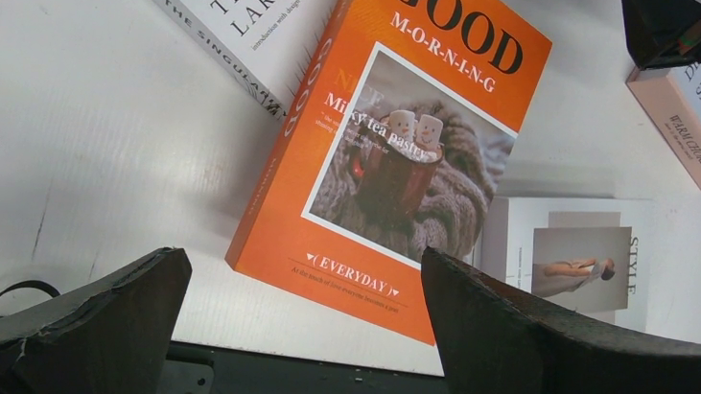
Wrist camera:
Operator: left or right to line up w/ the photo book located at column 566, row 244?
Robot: Right, I think.
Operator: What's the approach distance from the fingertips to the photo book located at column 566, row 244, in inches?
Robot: 6.4in.
